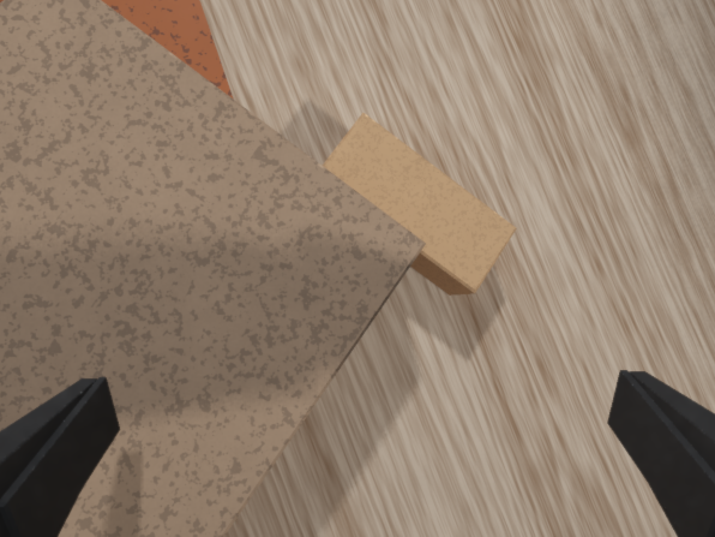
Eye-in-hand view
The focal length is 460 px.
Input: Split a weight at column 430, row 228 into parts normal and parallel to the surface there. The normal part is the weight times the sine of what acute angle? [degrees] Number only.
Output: 90
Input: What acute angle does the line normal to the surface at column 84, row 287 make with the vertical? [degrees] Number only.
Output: 0
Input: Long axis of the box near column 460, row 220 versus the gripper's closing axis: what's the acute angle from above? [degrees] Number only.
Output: 36
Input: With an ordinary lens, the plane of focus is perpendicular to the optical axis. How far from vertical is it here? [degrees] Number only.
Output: 80
